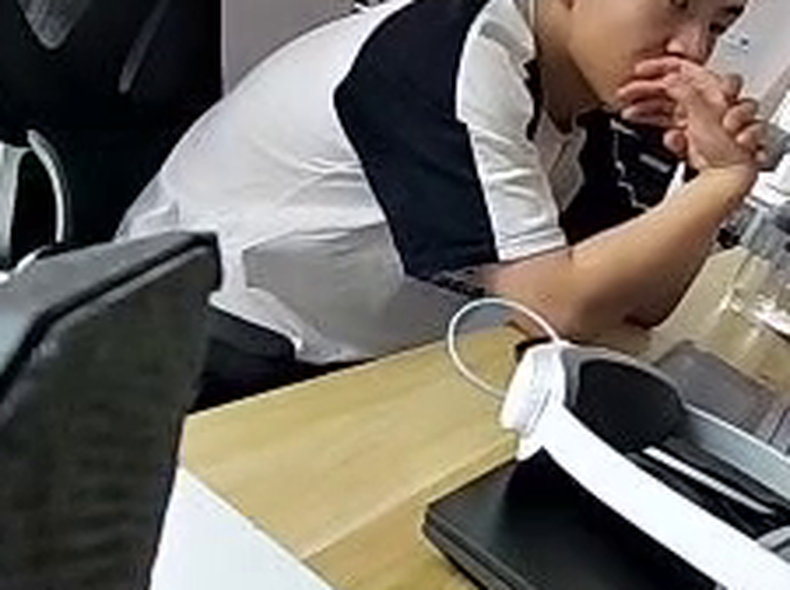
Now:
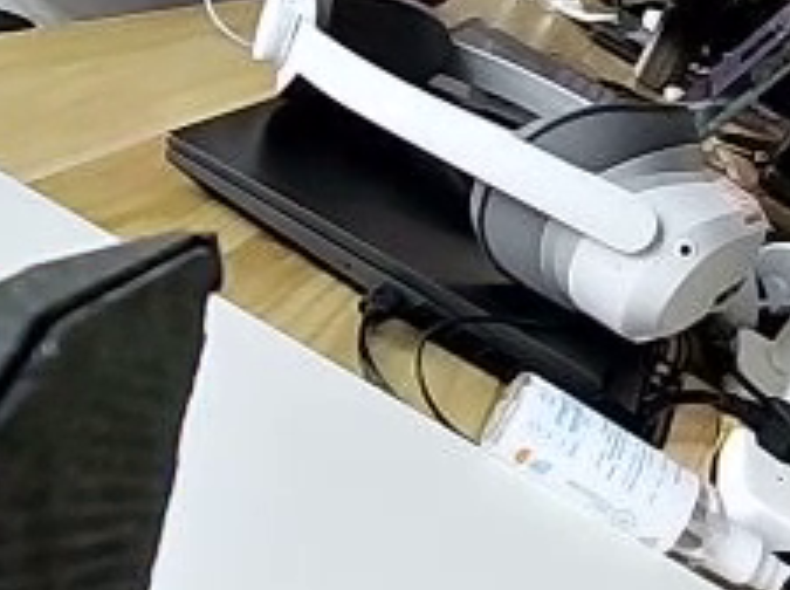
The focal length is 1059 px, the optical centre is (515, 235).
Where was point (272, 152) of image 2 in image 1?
[509, 518]
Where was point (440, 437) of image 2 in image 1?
out of view
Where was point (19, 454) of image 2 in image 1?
on the gripper
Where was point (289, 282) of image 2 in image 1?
out of view
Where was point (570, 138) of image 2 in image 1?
out of view
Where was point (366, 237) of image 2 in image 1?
out of view
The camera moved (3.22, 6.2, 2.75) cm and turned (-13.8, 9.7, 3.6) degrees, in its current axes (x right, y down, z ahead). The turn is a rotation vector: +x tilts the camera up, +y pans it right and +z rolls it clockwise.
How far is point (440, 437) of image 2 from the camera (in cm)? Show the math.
Same point in image 1: out of view, so can't triangulate
Depth ≈ 41.9 cm
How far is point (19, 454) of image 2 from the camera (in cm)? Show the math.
Same point in image 1: it moves with the camera, so can't triangulate
Depth ≈ 6.4 cm
